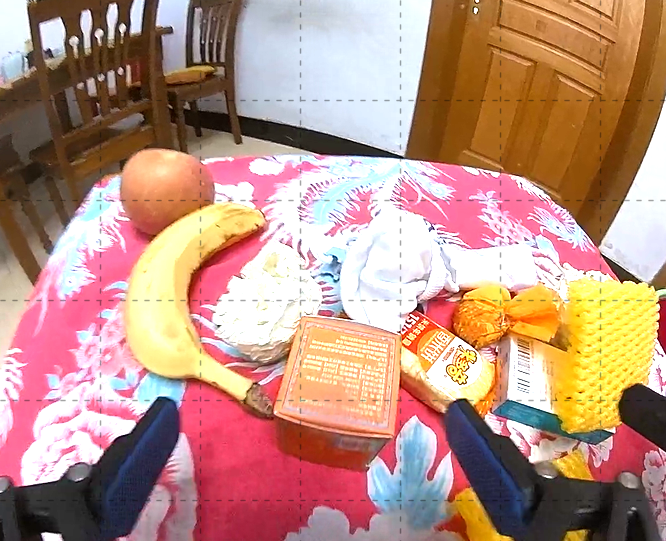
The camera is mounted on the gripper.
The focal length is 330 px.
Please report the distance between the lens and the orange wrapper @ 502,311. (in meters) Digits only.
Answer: 0.185
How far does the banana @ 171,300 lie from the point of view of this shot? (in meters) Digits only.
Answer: 0.159
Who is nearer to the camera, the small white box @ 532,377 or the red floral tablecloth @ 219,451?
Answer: red floral tablecloth
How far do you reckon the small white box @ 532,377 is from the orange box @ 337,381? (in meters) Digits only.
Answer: 0.118
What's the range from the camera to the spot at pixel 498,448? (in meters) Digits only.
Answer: 0.071
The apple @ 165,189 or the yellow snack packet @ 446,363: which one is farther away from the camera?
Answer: apple
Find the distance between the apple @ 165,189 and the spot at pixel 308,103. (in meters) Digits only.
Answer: 1.541
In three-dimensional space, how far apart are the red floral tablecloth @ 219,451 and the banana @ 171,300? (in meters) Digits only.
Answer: 0.080
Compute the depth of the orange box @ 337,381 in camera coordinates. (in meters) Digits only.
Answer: 0.119
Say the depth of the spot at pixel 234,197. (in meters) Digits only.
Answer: 0.290
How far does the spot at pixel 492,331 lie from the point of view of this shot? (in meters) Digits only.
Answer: 0.173
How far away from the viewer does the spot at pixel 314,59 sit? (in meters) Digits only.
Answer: 1.366
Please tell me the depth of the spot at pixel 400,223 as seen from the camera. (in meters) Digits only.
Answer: 0.154
